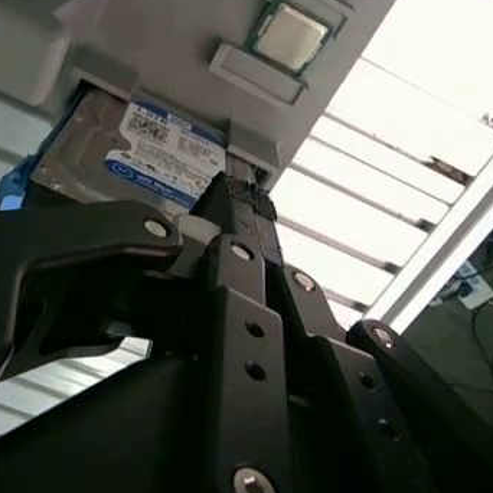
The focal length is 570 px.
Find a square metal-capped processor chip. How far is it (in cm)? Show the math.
Position in the image: (291, 36)
Edge pixels: (262, 22), (316, 53)
Size in pixels = √((316 - 262)² + (53 - 22)²) = 62 px
Actual size ≈ 3.5 cm
Distance from the camera = focal length · actual size / size in pixels = 570 · 3.5 / 62 = 32.2 cm
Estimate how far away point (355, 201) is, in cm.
38.6
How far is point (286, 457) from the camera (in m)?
0.073
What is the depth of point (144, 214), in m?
0.119
